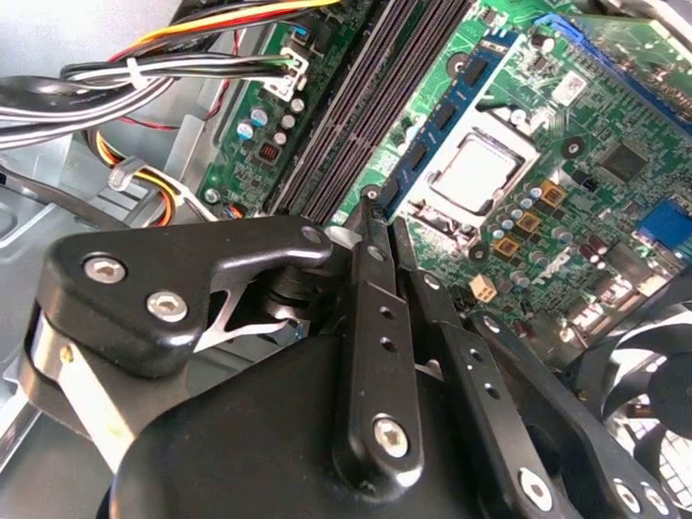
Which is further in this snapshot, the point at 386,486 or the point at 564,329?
the point at 564,329

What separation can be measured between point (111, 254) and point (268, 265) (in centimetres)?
3.5

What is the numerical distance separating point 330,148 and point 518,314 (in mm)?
165

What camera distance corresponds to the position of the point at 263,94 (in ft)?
0.647

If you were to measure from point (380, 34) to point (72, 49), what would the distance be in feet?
0.479

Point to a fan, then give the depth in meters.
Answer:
(649, 378), 0.199 meters

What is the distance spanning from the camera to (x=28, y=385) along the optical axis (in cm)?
8.2

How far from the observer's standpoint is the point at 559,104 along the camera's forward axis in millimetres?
206

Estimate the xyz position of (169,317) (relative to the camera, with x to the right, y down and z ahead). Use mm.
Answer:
(-30, 10, 72)

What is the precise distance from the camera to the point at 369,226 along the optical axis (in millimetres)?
145

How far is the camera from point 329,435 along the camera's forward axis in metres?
0.070

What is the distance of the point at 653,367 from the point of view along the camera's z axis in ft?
0.655

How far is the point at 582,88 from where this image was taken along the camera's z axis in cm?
20.2

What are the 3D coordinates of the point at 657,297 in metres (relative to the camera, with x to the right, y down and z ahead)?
(0.152, 0.020, 0.206)

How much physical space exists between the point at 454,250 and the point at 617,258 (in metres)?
0.097

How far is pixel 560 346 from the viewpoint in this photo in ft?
0.827

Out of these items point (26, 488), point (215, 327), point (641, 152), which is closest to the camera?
point (215, 327)

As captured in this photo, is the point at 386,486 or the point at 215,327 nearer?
the point at 386,486
